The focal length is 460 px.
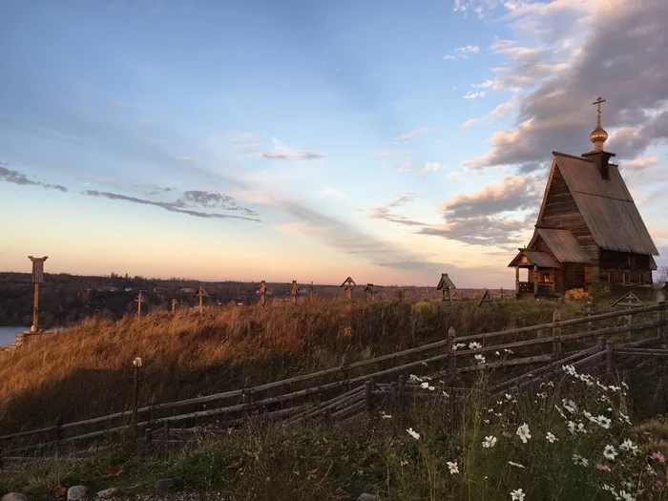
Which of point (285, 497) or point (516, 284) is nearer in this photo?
point (285, 497)

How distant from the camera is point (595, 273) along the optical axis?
28406mm

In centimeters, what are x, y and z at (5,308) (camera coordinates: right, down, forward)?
(-3548, 628, 4912)

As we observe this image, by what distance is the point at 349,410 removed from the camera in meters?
10.3

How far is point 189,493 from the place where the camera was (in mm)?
4973

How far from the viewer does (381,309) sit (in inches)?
777

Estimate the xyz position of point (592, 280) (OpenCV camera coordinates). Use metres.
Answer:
(16.16, 1.85, 28.50)

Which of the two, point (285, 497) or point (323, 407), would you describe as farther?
point (323, 407)

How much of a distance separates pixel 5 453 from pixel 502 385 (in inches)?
455

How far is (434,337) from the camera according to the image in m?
17.4

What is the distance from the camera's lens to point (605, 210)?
30859 mm

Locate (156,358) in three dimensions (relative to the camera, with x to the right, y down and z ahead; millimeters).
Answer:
(-5734, 3493, 14742)

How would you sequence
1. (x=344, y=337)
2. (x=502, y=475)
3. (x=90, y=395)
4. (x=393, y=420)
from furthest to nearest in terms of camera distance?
(x=344, y=337), (x=90, y=395), (x=393, y=420), (x=502, y=475)

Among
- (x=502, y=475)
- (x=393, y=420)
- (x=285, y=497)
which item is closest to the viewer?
(x=502, y=475)

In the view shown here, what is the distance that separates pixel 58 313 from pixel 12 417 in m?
26.4

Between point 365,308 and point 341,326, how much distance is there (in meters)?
2.51

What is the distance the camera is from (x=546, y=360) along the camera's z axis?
35.4ft

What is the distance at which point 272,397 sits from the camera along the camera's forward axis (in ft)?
37.9

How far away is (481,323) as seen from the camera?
741 inches

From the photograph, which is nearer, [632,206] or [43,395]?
[43,395]

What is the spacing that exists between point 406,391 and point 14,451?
9766 mm

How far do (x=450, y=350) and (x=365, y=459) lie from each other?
6139 mm

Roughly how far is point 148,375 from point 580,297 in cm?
2377
